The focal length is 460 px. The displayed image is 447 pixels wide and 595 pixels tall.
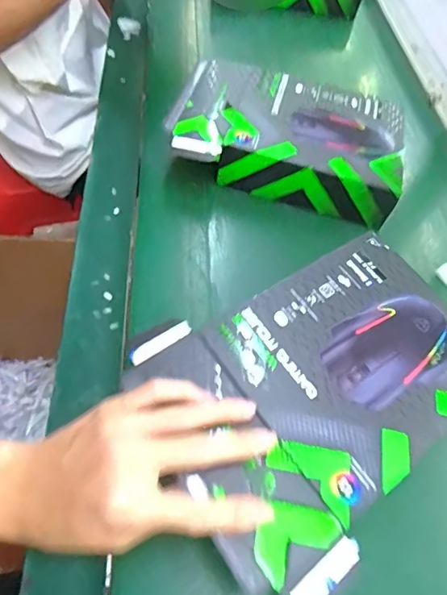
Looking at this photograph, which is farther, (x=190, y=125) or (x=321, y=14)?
(x=321, y=14)

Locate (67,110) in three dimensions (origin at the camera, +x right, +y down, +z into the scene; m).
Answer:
(-0.241, -0.288, 0.711)

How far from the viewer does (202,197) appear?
496 mm

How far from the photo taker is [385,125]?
506 millimetres

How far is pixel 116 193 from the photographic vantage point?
1.538 ft

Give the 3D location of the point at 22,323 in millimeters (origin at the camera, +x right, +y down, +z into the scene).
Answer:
(-415, 54, 951)

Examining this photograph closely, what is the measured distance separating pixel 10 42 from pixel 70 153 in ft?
0.562

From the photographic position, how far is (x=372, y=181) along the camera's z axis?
17.88 inches

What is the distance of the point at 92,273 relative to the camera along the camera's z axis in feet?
1.358

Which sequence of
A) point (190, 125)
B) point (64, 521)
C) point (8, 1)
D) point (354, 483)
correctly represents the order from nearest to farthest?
point (64, 521), point (354, 483), point (190, 125), point (8, 1)

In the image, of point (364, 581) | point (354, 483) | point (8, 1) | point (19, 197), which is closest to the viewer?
point (354, 483)

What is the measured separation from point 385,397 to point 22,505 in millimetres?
239

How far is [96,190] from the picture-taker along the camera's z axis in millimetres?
466

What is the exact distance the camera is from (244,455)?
28.3cm

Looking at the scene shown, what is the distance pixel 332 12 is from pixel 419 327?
61.5 cm

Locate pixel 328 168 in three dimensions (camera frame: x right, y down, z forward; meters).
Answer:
(0.104, -0.127, 0.454)

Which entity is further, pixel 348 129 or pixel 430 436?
pixel 348 129

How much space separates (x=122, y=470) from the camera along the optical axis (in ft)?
0.831

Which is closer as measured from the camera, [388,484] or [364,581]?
[388,484]

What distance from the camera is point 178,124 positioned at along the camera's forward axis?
0.467m

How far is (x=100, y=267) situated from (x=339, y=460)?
0.258m

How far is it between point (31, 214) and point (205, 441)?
0.731m

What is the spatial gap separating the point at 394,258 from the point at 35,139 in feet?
1.945
